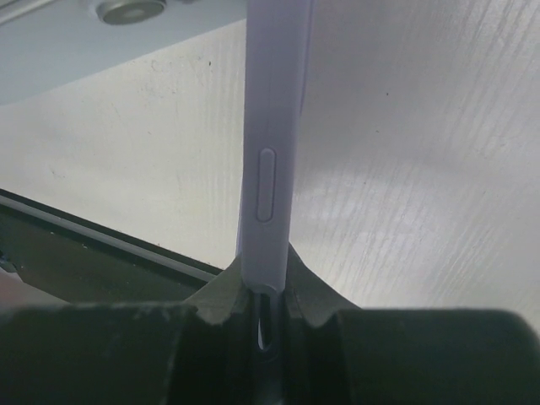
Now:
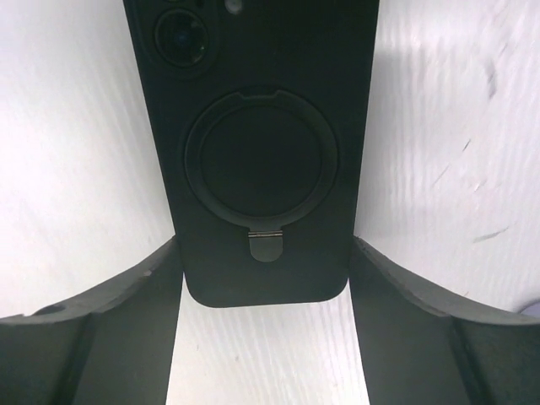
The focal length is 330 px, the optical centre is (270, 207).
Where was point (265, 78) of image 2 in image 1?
out of view
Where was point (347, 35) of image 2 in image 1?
out of view
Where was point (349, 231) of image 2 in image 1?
moved
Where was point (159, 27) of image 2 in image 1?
out of view
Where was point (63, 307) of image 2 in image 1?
on the gripper
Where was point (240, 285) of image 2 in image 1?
out of view
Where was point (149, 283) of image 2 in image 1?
on the gripper
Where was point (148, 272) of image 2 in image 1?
on the gripper
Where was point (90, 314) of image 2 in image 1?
on the gripper
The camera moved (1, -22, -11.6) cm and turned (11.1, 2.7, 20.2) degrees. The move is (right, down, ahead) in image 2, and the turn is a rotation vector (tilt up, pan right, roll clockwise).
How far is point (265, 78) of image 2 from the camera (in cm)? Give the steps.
Same point in image 1: out of view, so can't triangulate
Depth ≈ 10.4 cm
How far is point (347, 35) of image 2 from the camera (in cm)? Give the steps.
Same point in image 1: out of view, so can't triangulate
Depth ≈ 9.9 cm
